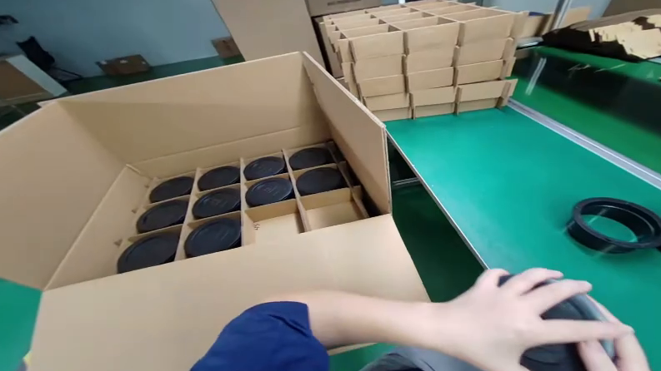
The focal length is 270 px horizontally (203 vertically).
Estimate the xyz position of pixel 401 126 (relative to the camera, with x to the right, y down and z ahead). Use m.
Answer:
(0.224, -0.245, 0.805)

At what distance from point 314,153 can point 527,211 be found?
569 millimetres

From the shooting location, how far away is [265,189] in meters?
0.714

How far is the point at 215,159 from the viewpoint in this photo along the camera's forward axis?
85.5 centimetres

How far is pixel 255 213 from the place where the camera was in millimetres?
671

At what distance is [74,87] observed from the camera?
18.479 ft

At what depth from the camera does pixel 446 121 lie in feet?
2.559

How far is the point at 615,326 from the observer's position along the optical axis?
0.212m

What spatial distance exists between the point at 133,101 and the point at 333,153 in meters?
0.493

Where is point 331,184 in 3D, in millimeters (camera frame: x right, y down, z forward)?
(8, -4, 700)

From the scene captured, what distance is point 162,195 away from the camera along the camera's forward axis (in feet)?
2.662

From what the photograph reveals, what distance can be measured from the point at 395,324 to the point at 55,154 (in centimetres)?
86.9

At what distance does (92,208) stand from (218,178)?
313 millimetres

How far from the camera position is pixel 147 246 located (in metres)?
0.629

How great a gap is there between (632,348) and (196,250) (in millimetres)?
659

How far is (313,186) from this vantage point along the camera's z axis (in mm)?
703

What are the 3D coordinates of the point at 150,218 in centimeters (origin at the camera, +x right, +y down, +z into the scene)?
(-43.3, 10.6, 71.0)
